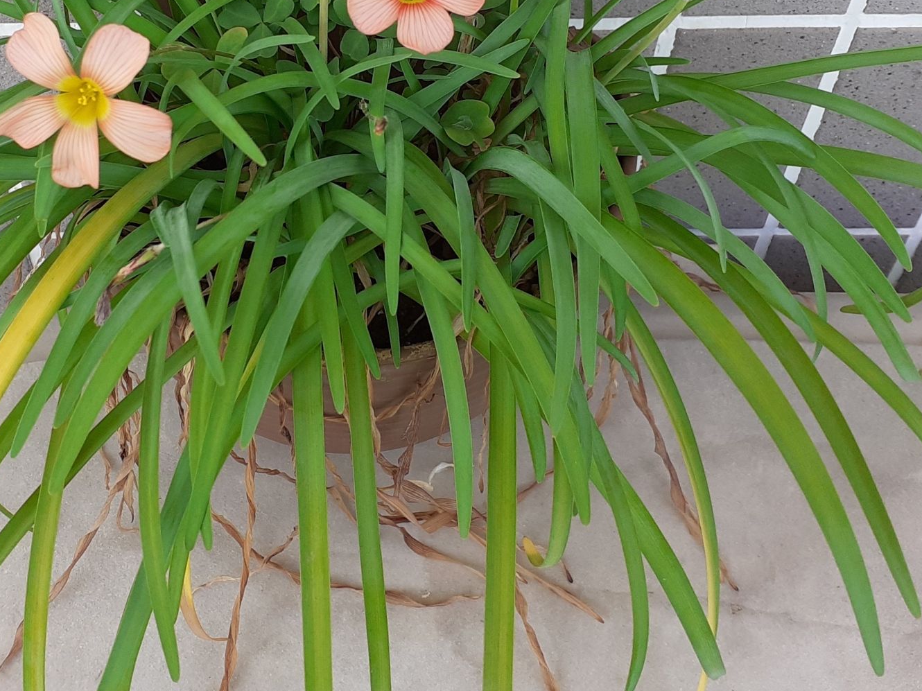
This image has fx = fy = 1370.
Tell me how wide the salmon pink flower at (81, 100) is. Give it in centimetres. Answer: 3.4 centimetres
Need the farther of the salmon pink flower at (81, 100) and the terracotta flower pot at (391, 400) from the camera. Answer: the terracotta flower pot
